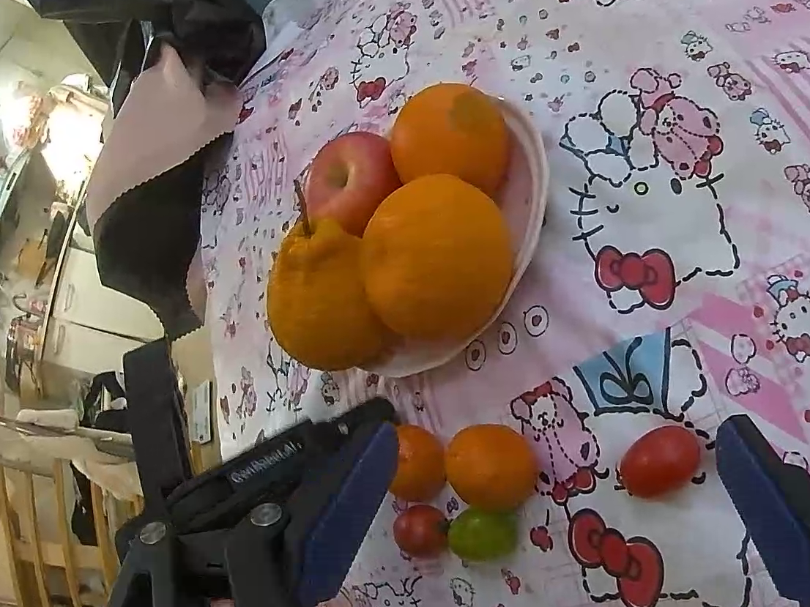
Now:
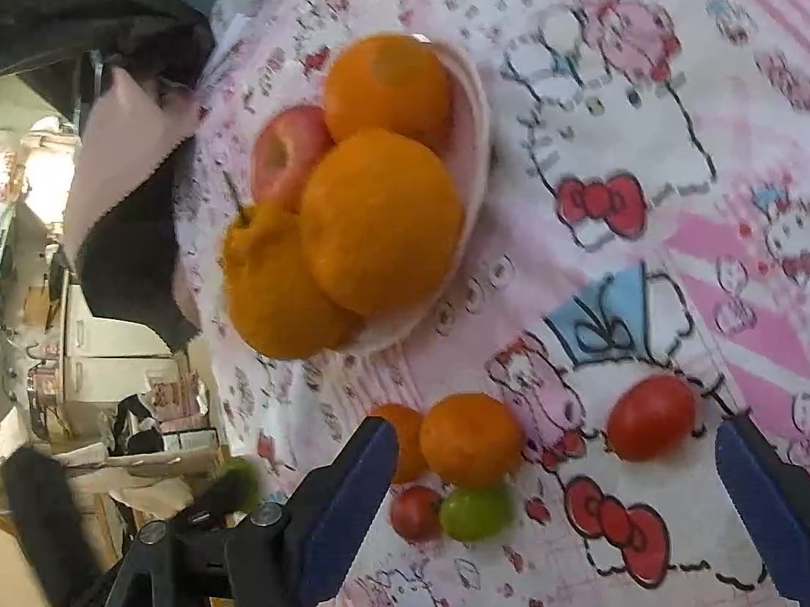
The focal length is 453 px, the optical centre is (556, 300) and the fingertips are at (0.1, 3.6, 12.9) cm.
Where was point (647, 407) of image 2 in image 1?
[658, 450]
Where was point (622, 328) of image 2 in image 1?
[644, 383]
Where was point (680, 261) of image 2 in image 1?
[700, 332]
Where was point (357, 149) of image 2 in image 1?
[427, 188]
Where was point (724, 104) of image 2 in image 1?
[753, 203]
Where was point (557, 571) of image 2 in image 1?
[553, 595]
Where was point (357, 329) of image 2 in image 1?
[390, 352]
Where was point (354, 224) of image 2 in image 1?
[422, 257]
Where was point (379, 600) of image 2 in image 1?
out of view
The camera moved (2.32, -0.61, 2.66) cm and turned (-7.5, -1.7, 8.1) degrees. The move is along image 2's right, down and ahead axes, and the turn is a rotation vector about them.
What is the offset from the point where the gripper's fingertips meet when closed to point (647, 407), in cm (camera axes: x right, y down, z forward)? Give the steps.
Same point in image 1: (658, 450)
Lens distortion: too large to triangulate
Estimated depth ≈ 15.4 cm
Right of the camera ≈ 3.2 cm
Down from the camera ≈ 3.8 cm
Offset = (right, down, depth) − fingertips = (3.2, 3.8, 15.4) − (0.1, 3.6, 12.9) = (3.1, 0.2, 2.5) cm
Is that point where the fingertips would close? no
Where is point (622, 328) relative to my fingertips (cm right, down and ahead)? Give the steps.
Same point in image 1: (644, 383)
Lens distortion: small
With the camera's turn undone = (644, 383) rotated by (7.5, 1.7, -8.1) degrees = (663, 309)
Parallax in x = 663 − 622 = 41 px
Pixels from centre = 663 − 556 = 107 px
Depth = (focal length × move right − pixels from centre × move ahead) / parallax = (453 × 2.32 − 107 × 2.66) / 41 = (1050.96 − 284.62) / 41 = 766.34 / 41 = 18.7 cm
Right of the camera = (x − centre x) × depth / focal length = (622 − 556) × 18.7 / 453 = 2.7 cm
Down from the camera = (y − centre y) × depth / focal length = (328 − 300) × 18.7 / 453 = 1.2 cm
Offset = (right, down, depth) − fingertips = (2.7, 1.2, 18.7) − (0.1, 3.6, 12.9) = (2.6, -2.4, 5.8) cm
Is that point where the fingertips would close? no
